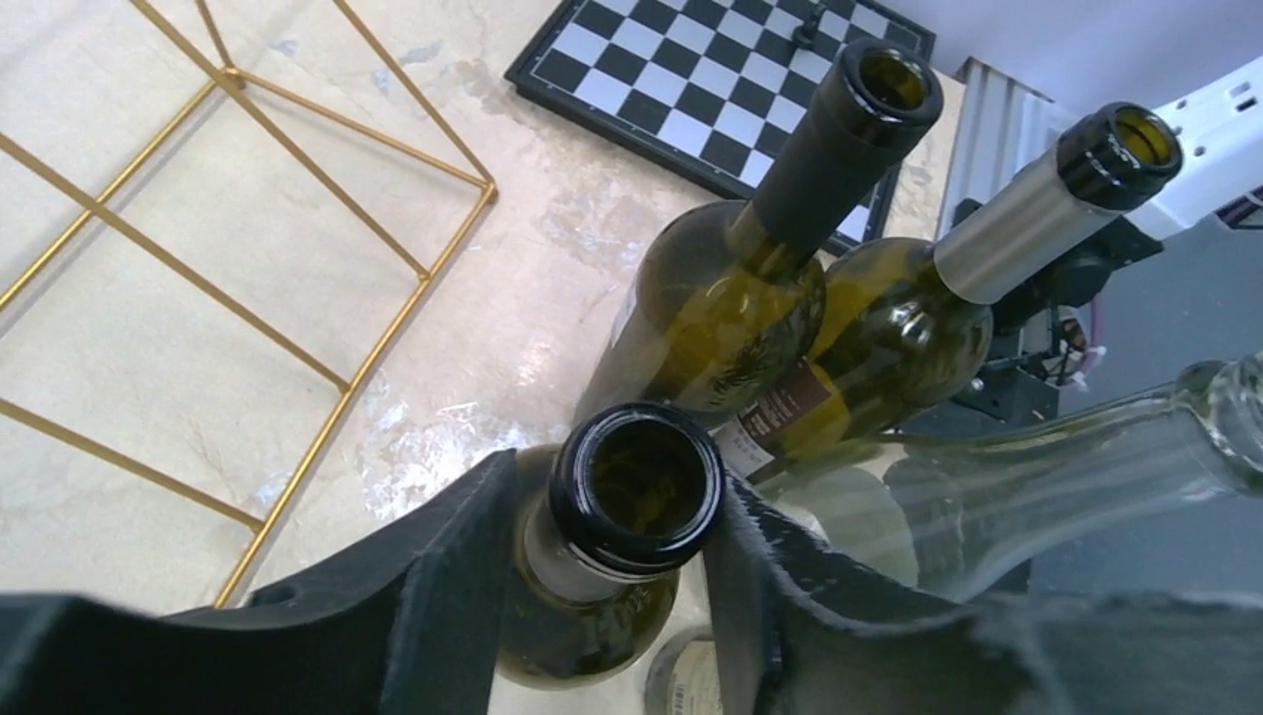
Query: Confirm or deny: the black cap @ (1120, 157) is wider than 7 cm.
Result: no
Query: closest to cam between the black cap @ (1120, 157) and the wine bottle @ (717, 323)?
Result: the black cap
